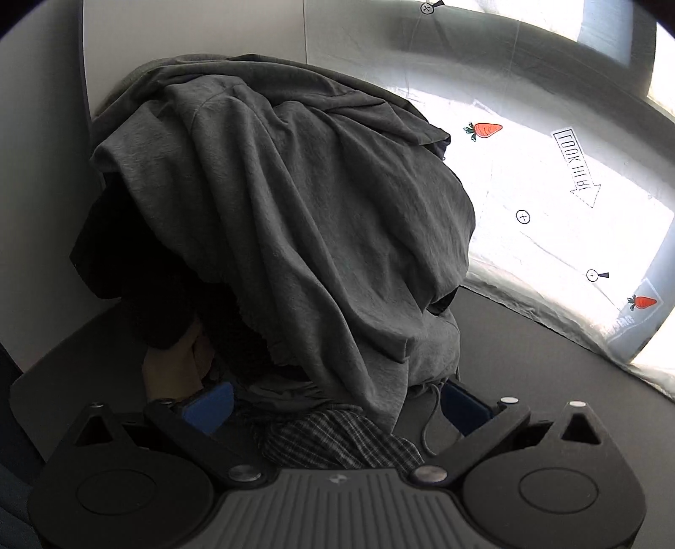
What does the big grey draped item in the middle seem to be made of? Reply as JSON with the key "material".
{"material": "fabric"}
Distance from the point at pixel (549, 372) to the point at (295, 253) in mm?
486 mm
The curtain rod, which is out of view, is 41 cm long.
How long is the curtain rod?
The curtain rod is 41 cm long.
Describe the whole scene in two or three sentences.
A heap of clothes or cloth, mostly covered by a large grey piece of fabric, sits on a dark surface in front of a gripper. Behind it is a pale panel, and to the right is a bright sheet decorated with carrots and other small printed designs. A patterned piece of cloth pokes out at the bottom of the heap.
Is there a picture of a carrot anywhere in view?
Yes, there is.
